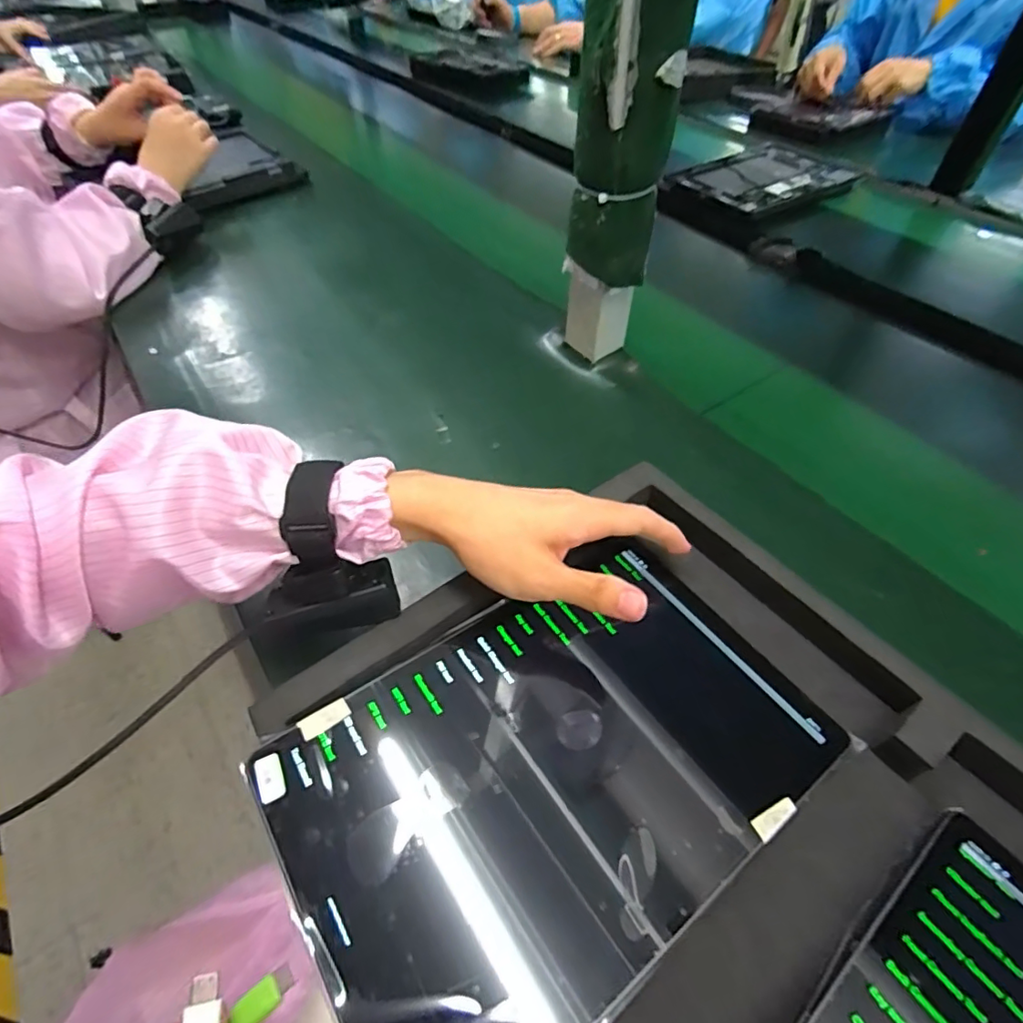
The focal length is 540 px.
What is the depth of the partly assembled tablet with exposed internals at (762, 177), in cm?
81.4
